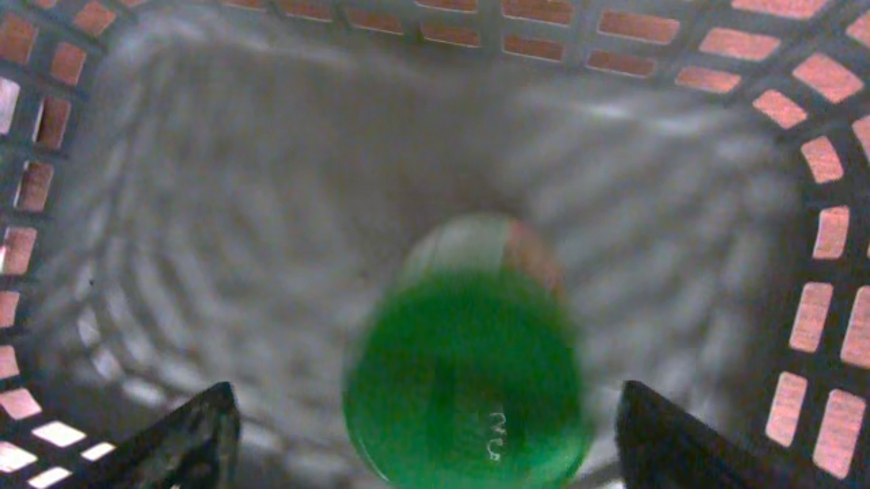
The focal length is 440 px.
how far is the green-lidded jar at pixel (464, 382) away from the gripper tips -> From the end effector fingertips to the green-lidded jar at pixel (464, 382) it is 1.0 centimeters.
